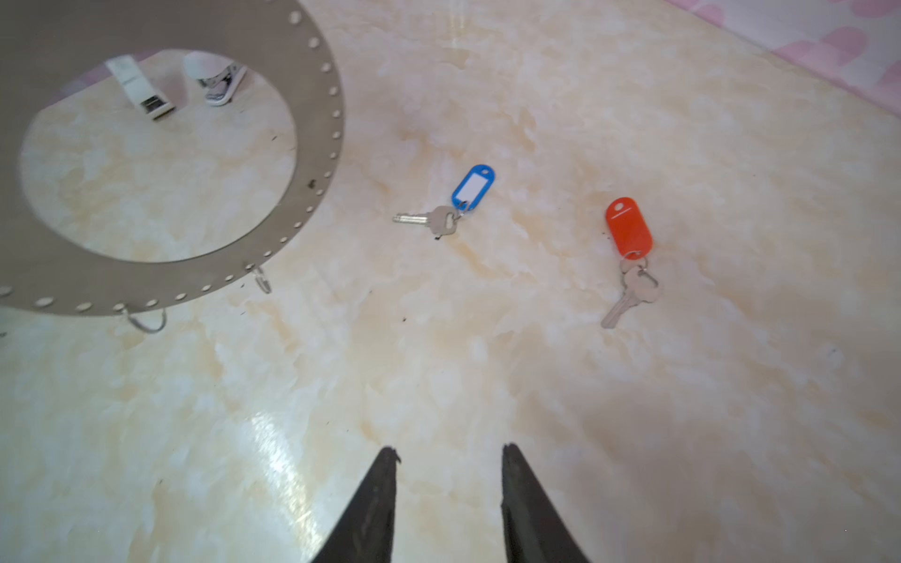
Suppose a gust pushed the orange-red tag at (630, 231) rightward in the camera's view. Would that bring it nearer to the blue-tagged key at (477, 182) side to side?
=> No.
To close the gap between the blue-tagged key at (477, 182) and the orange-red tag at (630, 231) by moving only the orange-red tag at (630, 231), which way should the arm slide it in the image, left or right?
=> Left.
